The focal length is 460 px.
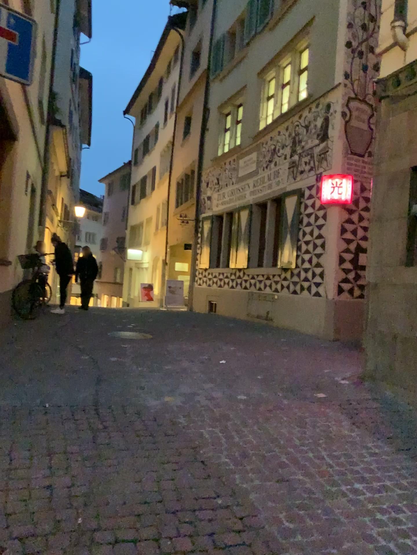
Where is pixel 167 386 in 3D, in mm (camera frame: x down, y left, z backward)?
(1137, 401, -4566)

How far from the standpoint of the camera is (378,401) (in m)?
4.69

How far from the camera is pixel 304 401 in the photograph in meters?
4.50

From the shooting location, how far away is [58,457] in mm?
2779

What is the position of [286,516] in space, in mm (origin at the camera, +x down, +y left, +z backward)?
(1318, -425, -2477)

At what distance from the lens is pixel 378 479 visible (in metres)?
2.96

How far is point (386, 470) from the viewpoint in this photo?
10.2ft

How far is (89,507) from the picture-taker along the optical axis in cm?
231

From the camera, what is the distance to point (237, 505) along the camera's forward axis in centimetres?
252

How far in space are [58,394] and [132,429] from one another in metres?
0.88

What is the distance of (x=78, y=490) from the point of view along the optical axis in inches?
96.3

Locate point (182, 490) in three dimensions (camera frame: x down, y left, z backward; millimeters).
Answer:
(1237, 143, -2602)

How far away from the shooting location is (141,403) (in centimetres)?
393

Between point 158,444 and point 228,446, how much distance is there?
0.49 meters
